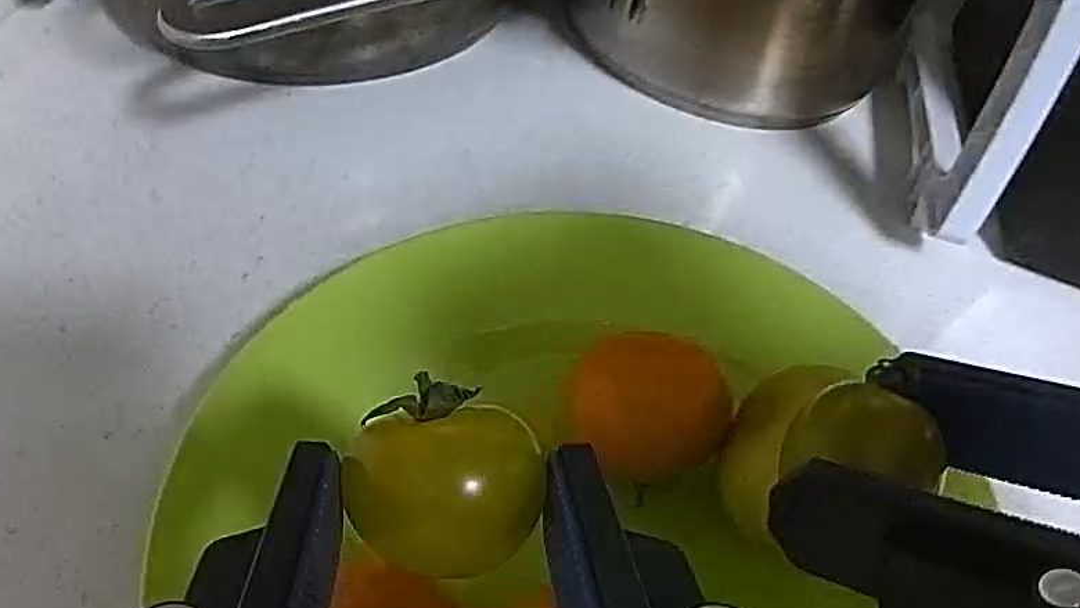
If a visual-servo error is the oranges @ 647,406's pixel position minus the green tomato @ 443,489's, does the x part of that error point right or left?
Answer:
right
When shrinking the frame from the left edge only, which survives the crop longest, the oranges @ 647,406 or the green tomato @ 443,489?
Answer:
the oranges
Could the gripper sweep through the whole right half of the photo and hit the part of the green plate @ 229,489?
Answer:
no
